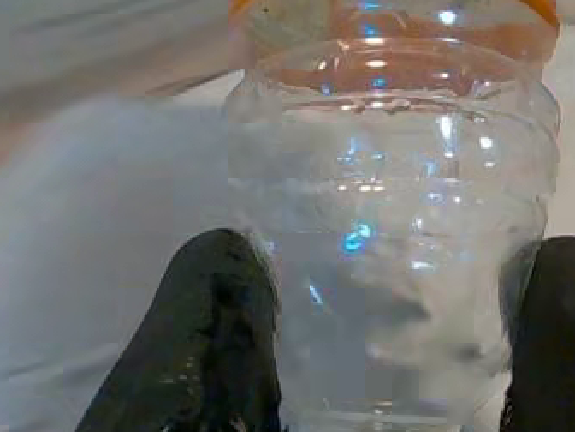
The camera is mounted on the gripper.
Please report the distance between the lens and the spot at pixel (x=226, y=306).
8.0 cm.
the depth at the bottle at (x=391, y=189)?
8.6 cm.
What is the true 3D distance from the spot at pixel (x=303, y=227) to the spot at pixel (x=360, y=35)?
2.5 cm.
